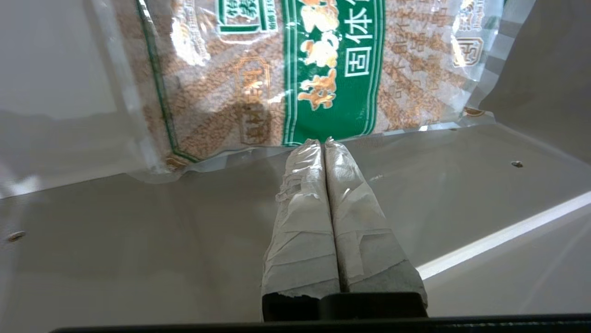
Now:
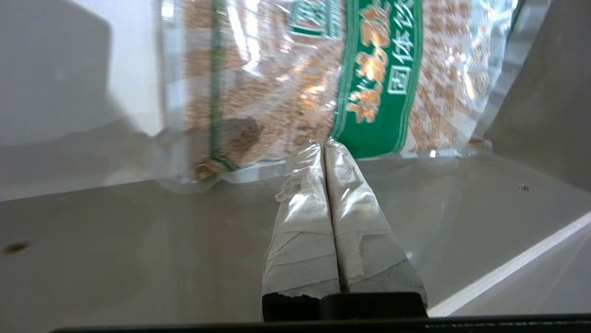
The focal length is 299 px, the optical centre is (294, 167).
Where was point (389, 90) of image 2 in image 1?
[347, 74]
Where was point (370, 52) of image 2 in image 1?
[317, 38]
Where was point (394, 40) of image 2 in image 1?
[346, 20]
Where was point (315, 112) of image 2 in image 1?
[263, 105]
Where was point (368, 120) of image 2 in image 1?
[325, 106]
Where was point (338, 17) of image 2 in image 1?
[273, 7]
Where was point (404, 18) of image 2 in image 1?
out of view
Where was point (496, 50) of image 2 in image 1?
[492, 9]
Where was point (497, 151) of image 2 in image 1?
[500, 121]
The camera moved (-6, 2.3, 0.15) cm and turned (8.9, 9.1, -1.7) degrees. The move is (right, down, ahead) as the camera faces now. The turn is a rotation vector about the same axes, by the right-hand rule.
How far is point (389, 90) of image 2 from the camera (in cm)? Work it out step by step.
Same point in image 1: (347, 74)
Lens distortion: small
Without the rotation = (347, 74) rotated by (-8.9, -9.1, 1.7) degrees = (300, 125)
Shift in x = 300 - 389 = -89 px
Pixels from centre = 300 - 294 = 6 px
Depth = (focal length * move right - pixels from centre * move ahead) / shift = (299 * (-6) - 6 * 0.15) / (-89) = (-1794 - 0.9) / (-89) = -1794.9 / (-89) = 20.2 cm
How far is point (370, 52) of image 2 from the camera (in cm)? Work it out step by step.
Same point in image 1: (317, 38)
Lens distortion: small
Without the rotation = (317, 38) rotated by (-8.9, -9.1, 1.7) degrees = (272, 90)
Shift in x = 272 - 370 = -98 px
Pixels from centre = 272 - 294 = -22 px
Depth = (focal length * move right - pixels from centre * move ahead) / shift = (299 * (-6) - (-22) * 0.15) / (-98) = (-1794 - (-3.3)) / (-98) = -1790.7 / (-98) = 18.3 cm
